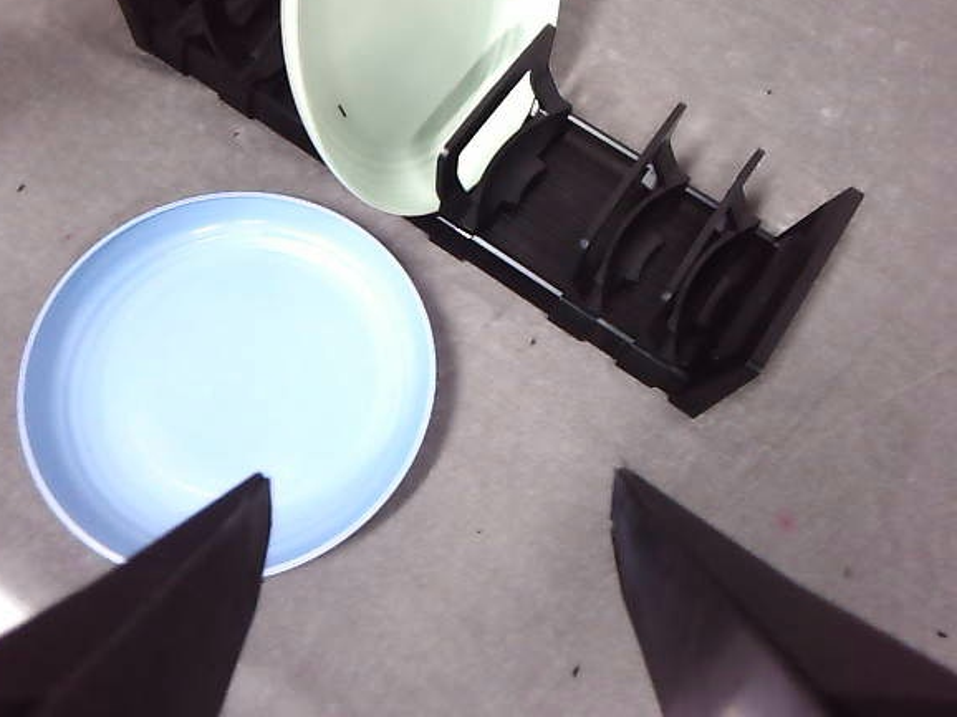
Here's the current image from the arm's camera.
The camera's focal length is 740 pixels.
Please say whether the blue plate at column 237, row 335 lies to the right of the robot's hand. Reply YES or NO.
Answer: NO
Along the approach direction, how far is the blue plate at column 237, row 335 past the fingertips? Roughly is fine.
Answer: Still 26 cm.
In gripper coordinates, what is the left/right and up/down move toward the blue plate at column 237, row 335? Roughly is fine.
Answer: Move 11 cm left and 8 cm down.
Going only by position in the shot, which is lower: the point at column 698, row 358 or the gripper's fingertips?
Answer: The gripper's fingertips are lower in the shot.
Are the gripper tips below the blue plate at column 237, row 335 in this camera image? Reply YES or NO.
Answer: YES.
